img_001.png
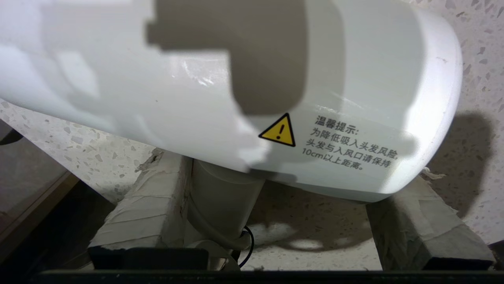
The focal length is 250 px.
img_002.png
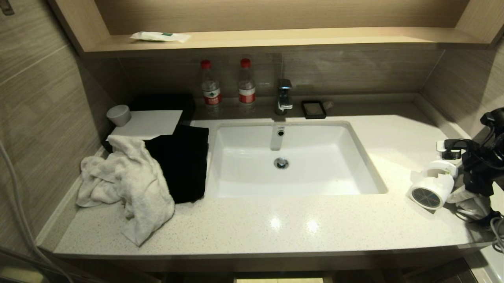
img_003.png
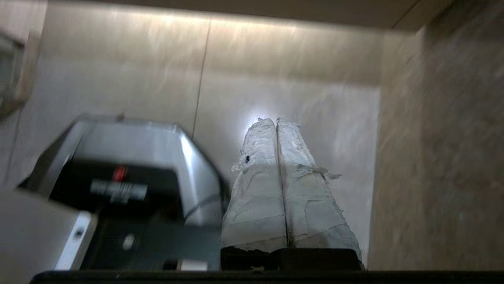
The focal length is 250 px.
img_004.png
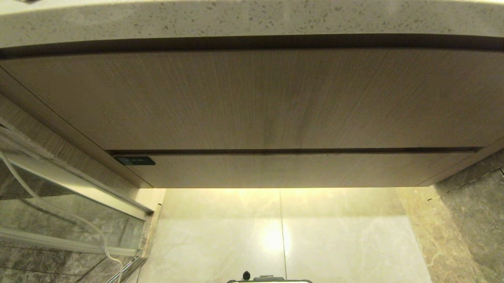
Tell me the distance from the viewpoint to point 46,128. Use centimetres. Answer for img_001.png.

14 centimetres

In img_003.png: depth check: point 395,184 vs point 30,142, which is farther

Point 30,142

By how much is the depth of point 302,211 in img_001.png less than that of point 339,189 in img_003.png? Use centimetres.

60 centimetres

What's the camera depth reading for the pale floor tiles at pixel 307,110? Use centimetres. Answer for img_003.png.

80 centimetres

